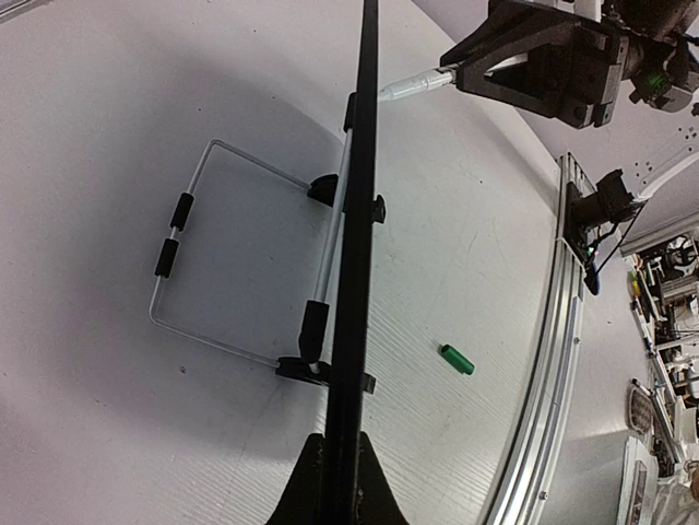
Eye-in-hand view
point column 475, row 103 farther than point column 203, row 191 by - 31.3 centimeters.
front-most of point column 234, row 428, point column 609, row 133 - Point column 234, row 428.
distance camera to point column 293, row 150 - 33.7 centimeters.
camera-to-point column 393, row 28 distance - 54.2 centimeters.
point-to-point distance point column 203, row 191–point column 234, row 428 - 17.7 centimeters.
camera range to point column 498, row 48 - 16.4 centimeters.
